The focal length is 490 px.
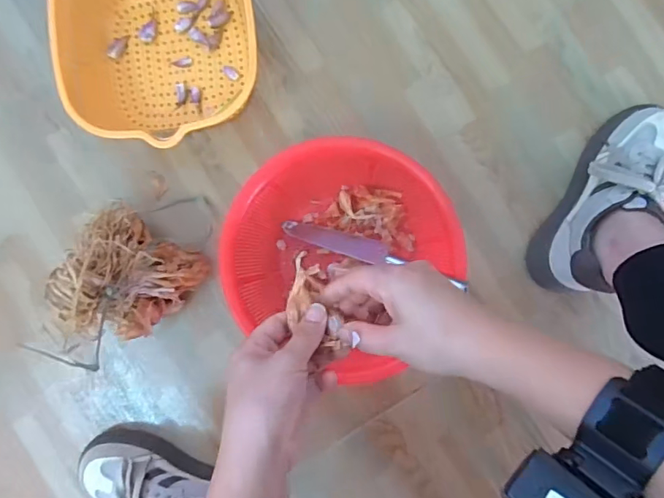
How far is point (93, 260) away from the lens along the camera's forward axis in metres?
0.48

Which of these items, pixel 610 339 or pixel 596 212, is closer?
pixel 596 212

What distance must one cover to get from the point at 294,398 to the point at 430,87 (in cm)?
45.2

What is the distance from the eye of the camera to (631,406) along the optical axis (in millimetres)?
237

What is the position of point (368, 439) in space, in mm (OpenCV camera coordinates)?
(46, 239, 617)

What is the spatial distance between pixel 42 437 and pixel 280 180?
1.519 ft

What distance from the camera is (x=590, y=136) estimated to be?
1.973 ft

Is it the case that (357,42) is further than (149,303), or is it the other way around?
(357,42)

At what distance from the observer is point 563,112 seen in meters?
0.60

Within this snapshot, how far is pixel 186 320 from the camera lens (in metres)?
0.65

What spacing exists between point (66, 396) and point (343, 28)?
1.943 ft

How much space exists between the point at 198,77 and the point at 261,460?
1.651 feet

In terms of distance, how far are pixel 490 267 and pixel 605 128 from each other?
0.704ft

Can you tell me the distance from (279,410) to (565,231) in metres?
0.41

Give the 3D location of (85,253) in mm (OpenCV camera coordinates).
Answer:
(-237, 5, 474)

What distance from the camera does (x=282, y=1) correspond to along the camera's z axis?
62.9cm

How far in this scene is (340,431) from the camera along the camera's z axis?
2.015 feet

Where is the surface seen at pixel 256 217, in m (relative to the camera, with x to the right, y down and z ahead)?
(-0.088, -0.037, 0.569)

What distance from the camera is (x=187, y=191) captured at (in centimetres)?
62.8

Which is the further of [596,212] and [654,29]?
[654,29]

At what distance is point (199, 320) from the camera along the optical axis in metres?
0.65
